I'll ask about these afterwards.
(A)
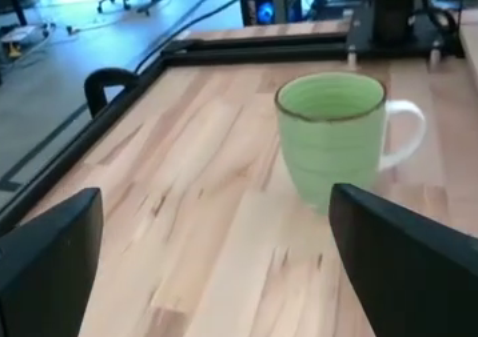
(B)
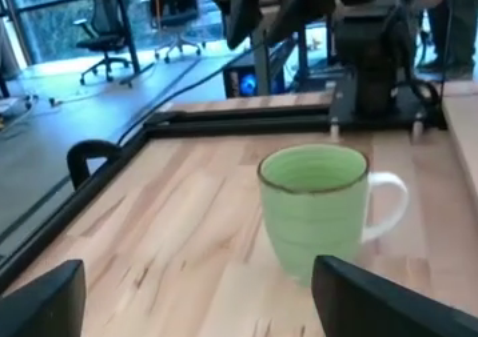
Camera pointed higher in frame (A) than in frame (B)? no
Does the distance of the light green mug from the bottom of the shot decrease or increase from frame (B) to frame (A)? increase
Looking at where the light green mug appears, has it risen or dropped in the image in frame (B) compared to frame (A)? dropped
